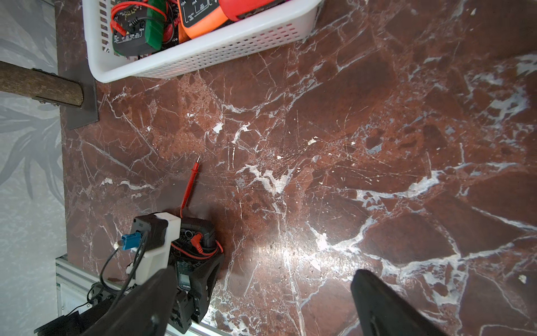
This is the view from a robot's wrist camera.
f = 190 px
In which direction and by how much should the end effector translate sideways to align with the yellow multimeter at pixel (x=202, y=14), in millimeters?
Left 72 mm
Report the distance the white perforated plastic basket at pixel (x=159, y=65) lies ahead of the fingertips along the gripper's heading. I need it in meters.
Roughly 0.193 m
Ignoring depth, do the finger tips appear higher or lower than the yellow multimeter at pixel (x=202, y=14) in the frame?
Lower
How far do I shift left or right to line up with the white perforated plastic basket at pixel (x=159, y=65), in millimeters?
Left 126 mm
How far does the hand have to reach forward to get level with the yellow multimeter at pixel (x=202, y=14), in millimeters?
Roughly 209 mm
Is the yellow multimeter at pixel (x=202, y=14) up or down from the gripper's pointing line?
Up
